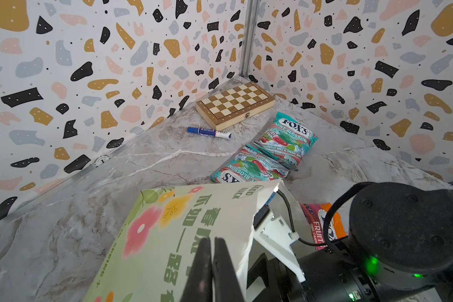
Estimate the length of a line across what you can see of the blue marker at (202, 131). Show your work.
Real size ≈ 12.9 cm
Edge pixels: (187, 129), (230, 136)
Size in pixels = √((230 − 187)² + (136 − 129)²) = 44 px
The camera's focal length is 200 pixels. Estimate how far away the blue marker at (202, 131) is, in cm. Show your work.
Distance from the camera = focal length × real size ÷ size in pixels = 200 × 12.9 ÷ 44 = 58.6 cm
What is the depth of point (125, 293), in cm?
19.1
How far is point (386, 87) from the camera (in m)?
0.569
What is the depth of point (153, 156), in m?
0.527
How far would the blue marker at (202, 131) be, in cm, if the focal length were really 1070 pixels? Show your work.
Distance from the camera = focal length × real size ÷ size in pixels = 1070 × 12.9 ÷ 44 = 313.7 cm
